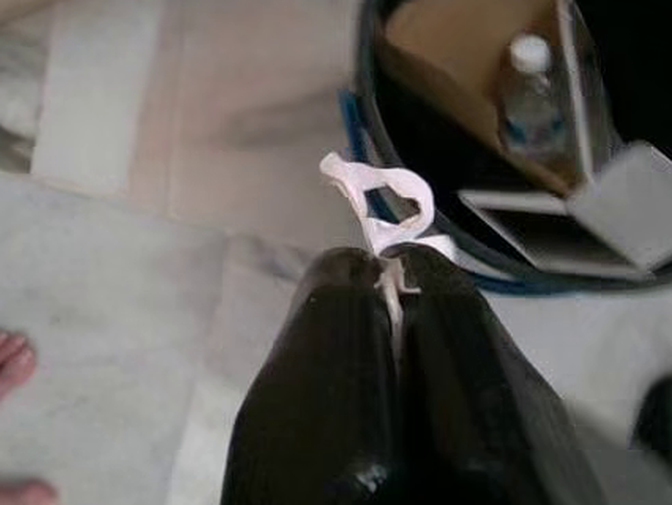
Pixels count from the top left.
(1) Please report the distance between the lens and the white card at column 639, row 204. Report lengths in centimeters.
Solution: about 33.9 centimeters
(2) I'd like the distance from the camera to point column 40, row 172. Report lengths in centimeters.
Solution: about 67.7 centimeters
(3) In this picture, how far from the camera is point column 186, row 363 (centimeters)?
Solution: about 65.4 centimeters
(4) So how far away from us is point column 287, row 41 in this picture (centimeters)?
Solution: about 67.1 centimeters
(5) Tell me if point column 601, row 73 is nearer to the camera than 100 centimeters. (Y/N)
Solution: Y
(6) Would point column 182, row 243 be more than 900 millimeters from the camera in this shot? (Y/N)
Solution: N
